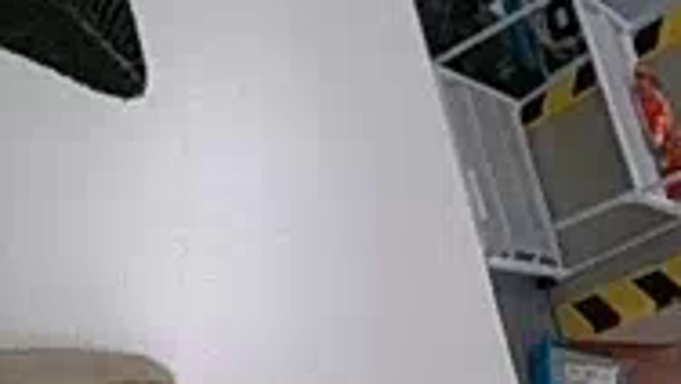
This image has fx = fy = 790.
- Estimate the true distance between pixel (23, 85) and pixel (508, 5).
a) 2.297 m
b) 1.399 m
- a) 2.297 m
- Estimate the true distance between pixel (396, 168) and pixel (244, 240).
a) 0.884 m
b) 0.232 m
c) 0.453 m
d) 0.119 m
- d) 0.119 m
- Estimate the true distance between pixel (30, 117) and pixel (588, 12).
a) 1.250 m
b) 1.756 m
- b) 1.756 m
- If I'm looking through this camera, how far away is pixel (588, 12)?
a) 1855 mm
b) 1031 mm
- a) 1855 mm
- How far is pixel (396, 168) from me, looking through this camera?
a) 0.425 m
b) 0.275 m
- a) 0.425 m
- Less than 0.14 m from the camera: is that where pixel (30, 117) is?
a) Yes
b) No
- b) No
